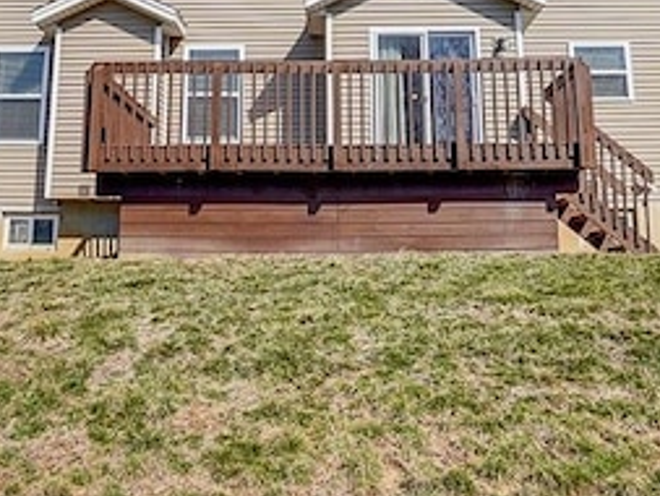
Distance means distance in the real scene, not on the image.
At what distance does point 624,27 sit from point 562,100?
3.69m

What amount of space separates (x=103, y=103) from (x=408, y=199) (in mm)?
3971

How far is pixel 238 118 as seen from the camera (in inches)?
431

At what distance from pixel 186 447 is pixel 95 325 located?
216cm

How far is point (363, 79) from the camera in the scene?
1047 cm

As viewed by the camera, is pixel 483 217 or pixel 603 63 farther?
pixel 603 63

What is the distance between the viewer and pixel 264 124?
1075 centimetres

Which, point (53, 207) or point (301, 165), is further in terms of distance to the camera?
point (53, 207)

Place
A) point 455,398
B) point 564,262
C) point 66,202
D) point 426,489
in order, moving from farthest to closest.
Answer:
point 66,202 → point 564,262 → point 455,398 → point 426,489

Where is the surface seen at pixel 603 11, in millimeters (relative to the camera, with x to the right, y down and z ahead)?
(4292, -3717, 12591)

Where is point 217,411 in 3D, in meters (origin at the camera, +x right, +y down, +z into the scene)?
(-0.71, 1.00, 5.31)

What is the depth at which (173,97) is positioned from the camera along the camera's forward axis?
1114 centimetres

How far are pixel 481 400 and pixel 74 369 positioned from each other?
2.83 meters

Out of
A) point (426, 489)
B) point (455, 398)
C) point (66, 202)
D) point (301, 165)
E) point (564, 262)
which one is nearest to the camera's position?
point (426, 489)

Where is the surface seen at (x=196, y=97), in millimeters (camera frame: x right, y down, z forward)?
(-1907, -2157, 11516)

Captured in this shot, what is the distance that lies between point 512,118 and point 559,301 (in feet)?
14.4

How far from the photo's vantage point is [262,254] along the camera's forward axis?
985 cm

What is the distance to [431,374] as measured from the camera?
18.4 feet

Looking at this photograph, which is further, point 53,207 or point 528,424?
point 53,207

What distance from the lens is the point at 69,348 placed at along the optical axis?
248 inches

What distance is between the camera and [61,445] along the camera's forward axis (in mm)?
5016

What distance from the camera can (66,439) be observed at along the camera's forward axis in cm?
507

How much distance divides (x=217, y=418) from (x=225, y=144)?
529 cm
